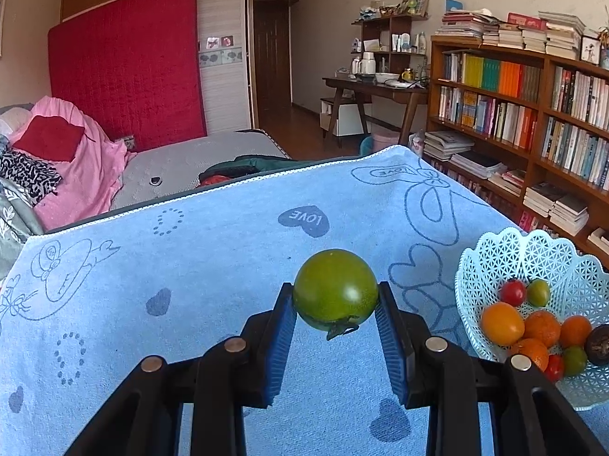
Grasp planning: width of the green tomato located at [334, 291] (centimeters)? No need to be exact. 3 centimeters wide.
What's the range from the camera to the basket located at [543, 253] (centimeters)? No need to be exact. It's 27 centimeters away.
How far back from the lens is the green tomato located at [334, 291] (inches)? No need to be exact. Approximately 4 inches.
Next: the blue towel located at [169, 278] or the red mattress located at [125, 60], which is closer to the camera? The blue towel is nearer.
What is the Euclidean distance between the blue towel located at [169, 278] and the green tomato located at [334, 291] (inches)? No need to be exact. I'd say 10 inches.
